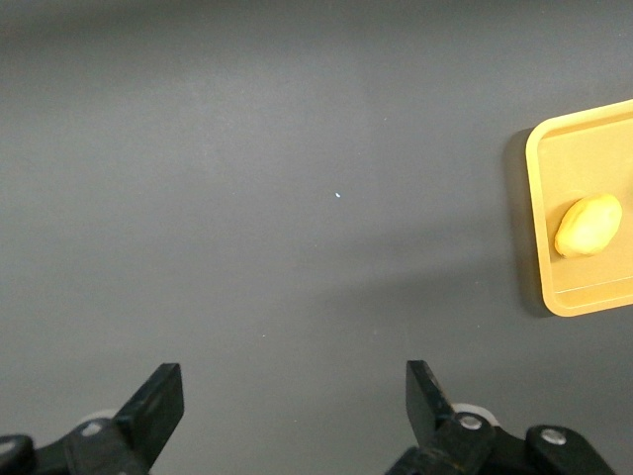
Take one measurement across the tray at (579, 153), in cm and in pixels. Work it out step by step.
Physical size ≈ 26.4 cm
Edges: (579, 112), (579, 314)
Size in the image = 314 − 112 = 202 px
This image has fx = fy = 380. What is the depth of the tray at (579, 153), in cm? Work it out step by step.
Distance from the camera = focal length × physical size / size in the image = 380 × 26.4 / 202 = 49.7 cm
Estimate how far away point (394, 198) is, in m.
0.51
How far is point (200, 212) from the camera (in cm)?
51.6
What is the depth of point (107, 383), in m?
0.56
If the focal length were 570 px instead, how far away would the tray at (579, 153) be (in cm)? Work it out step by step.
Distance from the camera = focal length × physical size / size in the image = 570 × 26.4 / 202 = 74.5 cm
